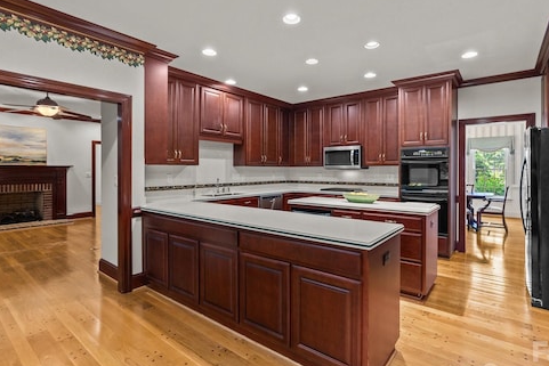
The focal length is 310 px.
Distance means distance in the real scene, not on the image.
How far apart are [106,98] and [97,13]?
31.2 inches

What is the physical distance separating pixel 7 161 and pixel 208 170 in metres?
4.94

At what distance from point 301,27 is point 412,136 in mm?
2509

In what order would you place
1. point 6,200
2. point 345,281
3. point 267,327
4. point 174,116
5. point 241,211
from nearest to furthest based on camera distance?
point 345,281
point 267,327
point 241,211
point 174,116
point 6,200

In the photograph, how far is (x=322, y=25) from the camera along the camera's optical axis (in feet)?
8.97

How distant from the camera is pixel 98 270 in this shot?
3955 mm

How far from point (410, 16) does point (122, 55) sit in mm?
2802

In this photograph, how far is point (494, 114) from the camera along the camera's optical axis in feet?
14.0

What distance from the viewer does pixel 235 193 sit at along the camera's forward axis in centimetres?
521

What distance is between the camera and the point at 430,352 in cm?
220

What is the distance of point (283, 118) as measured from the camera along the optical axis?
19.9 ft

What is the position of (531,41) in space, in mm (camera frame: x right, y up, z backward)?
(2643, 1459, -2999)

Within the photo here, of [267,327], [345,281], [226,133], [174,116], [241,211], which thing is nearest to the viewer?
[345,281]

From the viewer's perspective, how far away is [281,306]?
6.93 feet

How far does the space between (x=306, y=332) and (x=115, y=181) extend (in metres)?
2.68

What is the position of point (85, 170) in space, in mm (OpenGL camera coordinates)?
(-4809, 346, -8038)

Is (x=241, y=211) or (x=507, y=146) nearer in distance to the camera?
(x=241, y=211)

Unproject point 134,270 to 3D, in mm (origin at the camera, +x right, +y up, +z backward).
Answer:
(-1475, -915, -3379)

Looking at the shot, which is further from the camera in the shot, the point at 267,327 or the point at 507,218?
the point at 507,218

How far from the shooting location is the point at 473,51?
10.8ft

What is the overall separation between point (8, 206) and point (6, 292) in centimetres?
492

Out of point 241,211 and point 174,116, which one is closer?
point 241,211

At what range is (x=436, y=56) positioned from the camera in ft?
11.2
